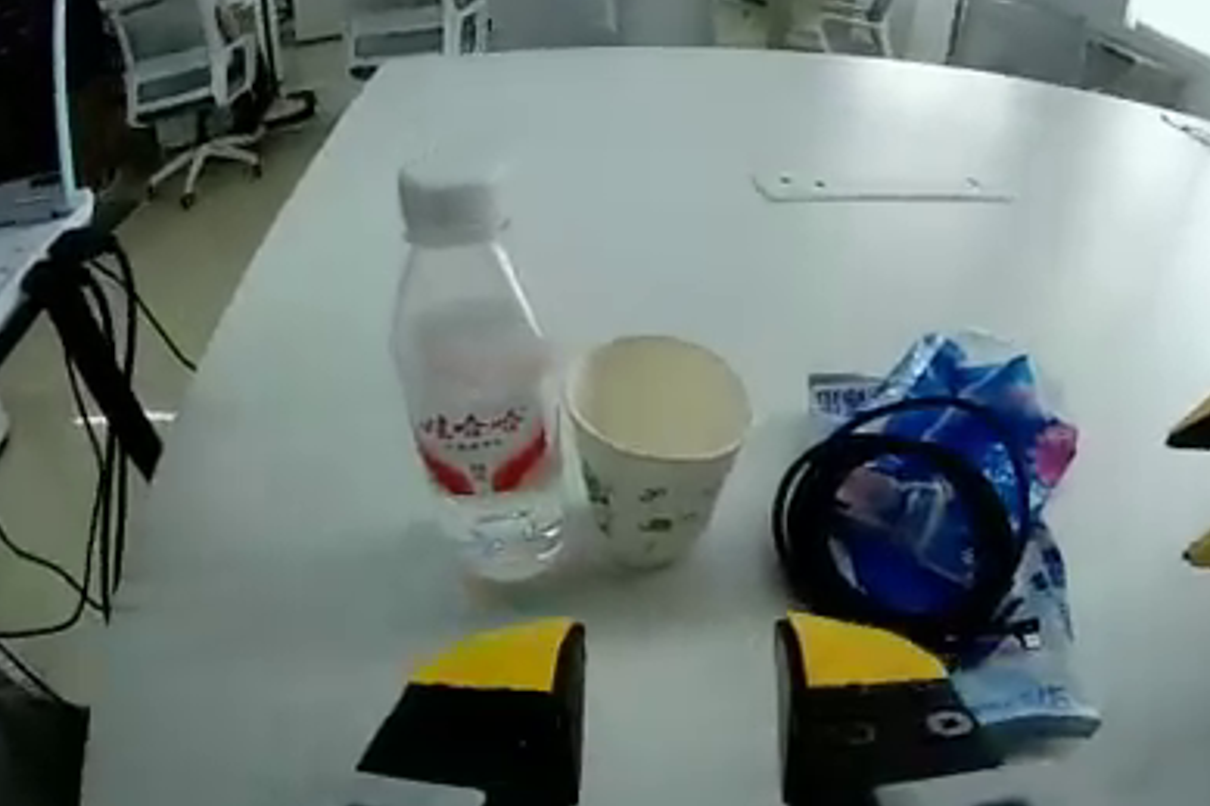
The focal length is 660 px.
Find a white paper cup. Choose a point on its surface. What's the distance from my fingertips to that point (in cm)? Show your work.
Where the fingertips would meet: at (668, 591), depth ≈ 12.4 cm
White paper cup: at (657, 406), depth ≈ 27.3 cm
Forward = object depth − fingertip depth = 27.3 − 12.4 = 14.9 cm
Right of the fingertips ≈ -0.7 cm
Down from the fingertips ≈ -2.2 cm
Total distance = √(forward² + right² + down²) = √(14.9² + (-0.7)² + (-2.2)²) = 15.1 cm
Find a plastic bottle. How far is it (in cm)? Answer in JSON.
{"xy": [471, 356], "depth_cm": 19.0}
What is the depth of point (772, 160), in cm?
65.5
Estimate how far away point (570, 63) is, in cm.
93.8
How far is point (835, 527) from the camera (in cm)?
28.1
